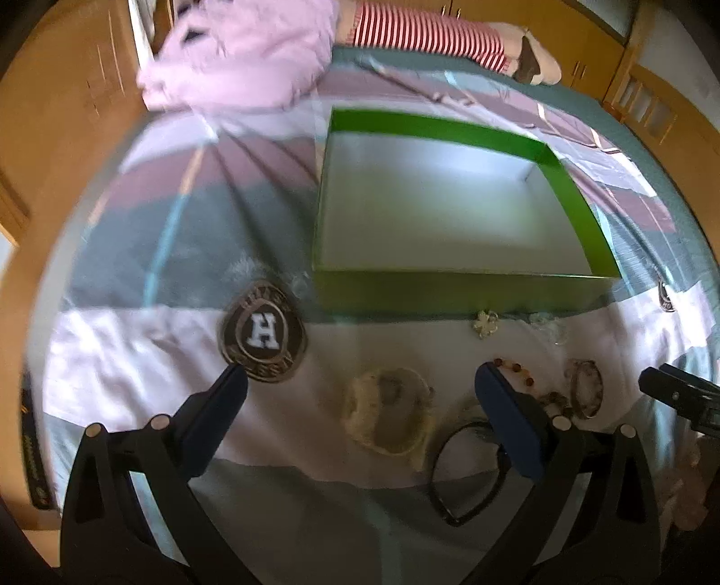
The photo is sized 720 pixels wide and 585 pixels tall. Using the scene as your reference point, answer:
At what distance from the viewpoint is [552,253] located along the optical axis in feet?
0.872

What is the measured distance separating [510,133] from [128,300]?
46.9 centimetres

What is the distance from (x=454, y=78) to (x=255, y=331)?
0.671 metres

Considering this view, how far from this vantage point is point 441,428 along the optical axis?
0.598 ft

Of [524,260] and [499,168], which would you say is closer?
[524,260]

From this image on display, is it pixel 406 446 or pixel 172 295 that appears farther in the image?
pixel 172 295

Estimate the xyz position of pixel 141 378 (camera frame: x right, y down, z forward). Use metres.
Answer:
(-0.190, 0.080, 0.175)

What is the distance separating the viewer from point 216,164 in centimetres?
30.2

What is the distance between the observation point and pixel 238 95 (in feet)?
1.073

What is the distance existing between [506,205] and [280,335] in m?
0.290

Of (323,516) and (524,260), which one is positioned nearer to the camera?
(323,516)

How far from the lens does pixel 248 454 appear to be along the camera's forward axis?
0.530 feet

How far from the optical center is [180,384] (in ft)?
0.583

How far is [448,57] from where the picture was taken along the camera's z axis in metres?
0.649

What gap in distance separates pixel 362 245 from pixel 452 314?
0.334 ft

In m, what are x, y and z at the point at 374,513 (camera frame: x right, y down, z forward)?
(0.010, 0.156, 0.143)

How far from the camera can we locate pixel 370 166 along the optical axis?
1.004ft

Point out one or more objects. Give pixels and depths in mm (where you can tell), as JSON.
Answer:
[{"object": "striped plush toy", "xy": [431, 38]}, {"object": "red-bead bracelet", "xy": [517, 373]}, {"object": "empty green box", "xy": [458, 293], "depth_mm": 186}, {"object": "black bangle", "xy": [463, 477]}, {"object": "cream bracelet", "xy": [386, 418]}, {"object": "pink garment", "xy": [243, 59]}]
